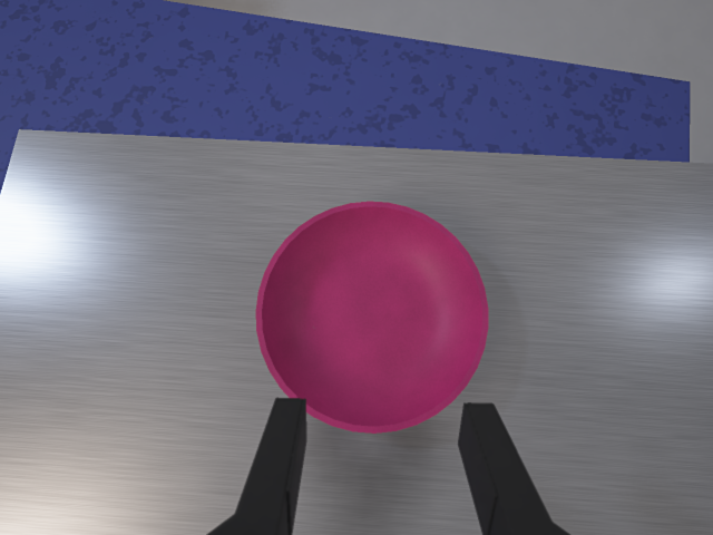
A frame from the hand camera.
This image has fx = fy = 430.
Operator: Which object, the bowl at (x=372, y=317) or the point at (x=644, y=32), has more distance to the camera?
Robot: The point at (x=644, y=32) is further.
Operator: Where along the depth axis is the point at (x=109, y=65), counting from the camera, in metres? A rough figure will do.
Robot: Approximately 0.27 metres.
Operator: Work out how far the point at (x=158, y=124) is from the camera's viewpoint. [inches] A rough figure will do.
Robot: Maybe 10 inches.
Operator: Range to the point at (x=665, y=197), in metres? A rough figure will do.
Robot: Approximately 0.25 metres.
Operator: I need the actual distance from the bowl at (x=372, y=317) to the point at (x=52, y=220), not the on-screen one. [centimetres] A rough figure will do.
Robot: 19 centimetres or so.
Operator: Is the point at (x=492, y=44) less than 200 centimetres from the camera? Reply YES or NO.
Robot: YES
